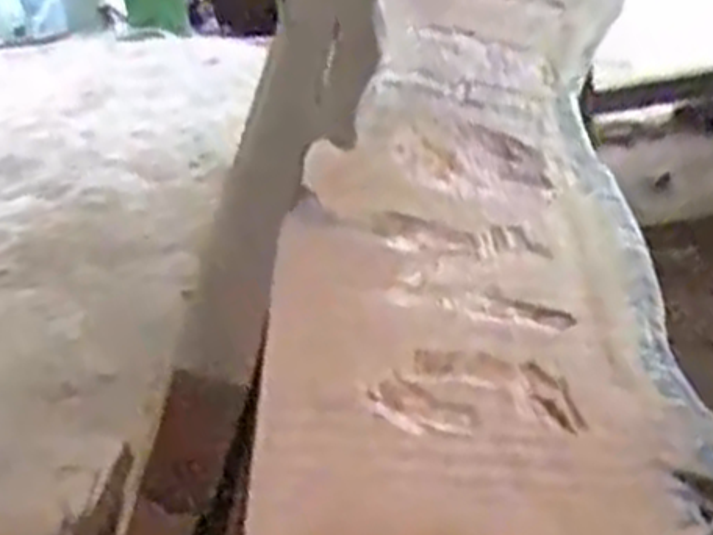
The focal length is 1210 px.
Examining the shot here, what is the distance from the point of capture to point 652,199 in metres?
1.910

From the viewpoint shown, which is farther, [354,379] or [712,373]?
[712,373]

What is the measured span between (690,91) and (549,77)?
67.87 inches

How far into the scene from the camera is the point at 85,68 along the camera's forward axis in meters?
2.325

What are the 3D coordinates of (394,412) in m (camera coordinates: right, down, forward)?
(0.010, 0.038, 0.318)

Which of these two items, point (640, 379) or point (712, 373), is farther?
point (712, 373)

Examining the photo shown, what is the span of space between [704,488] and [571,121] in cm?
18.2

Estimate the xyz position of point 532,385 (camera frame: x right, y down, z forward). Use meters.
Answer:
(0.049, 0.033, 0.333)

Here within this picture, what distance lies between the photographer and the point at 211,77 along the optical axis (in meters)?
2.468

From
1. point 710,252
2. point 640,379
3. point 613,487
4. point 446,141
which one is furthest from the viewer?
point 710,252

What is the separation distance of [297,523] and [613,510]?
79 millimetres

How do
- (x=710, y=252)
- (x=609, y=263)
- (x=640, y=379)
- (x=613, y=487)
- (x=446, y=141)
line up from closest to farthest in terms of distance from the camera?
(x=613, y=487) → (x=640, y=379) → (x=609, y=263) → (x=446, y=141) → (x=710, y=252)

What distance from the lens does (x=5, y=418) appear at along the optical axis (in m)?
1.574

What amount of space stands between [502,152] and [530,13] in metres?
0.113

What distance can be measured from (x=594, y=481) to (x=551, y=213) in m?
0.117

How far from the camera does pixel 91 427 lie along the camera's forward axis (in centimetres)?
153.0

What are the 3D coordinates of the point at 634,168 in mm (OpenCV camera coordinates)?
(462, -165, 2003)

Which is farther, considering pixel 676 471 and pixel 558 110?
pixel 558 110

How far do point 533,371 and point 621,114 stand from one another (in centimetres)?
182.5

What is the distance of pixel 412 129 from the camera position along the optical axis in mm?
432

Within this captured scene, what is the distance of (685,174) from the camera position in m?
1.902

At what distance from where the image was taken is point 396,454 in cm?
30.5

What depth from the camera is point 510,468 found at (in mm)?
305
